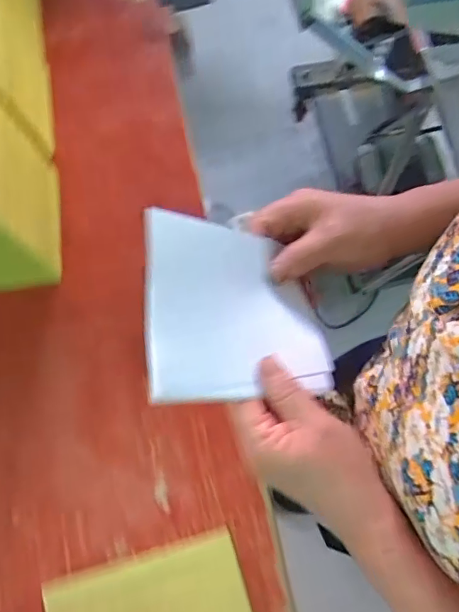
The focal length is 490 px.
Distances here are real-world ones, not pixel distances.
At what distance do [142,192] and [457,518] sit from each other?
0.413 m

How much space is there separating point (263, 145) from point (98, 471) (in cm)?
136.2

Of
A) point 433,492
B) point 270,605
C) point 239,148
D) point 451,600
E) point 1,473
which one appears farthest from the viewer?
point 239,148

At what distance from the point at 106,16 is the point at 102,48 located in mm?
38

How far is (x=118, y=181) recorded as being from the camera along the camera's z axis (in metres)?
0.504

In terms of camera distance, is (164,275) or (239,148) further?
(239,148)

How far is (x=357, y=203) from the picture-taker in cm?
38.0

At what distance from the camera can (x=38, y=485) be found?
1.423ft

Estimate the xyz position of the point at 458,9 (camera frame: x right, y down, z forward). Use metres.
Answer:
(0.493, -0.637, 1.064)

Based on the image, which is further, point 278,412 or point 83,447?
point 83,447

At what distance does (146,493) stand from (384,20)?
1.004 m

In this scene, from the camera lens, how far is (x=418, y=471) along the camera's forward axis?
25.8 centimetres

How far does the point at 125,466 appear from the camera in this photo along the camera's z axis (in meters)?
0.434

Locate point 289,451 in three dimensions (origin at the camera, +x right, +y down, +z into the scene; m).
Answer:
(0.037, 0.090, 0.299)

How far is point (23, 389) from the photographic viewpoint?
450 millimetres

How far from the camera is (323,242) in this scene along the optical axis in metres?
0.372

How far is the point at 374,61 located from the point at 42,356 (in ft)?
4.168

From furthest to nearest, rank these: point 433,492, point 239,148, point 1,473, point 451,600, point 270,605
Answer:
1. point 239,148
2. point 1,473
3. point 270,605
4. point 451,600
5. point 433,492

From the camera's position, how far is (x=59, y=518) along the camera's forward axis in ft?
1.392

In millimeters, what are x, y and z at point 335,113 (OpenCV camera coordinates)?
(299, -543, 1392)

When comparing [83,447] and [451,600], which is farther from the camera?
[83,447]

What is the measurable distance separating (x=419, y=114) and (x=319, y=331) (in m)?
0.953

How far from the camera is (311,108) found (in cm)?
147.3
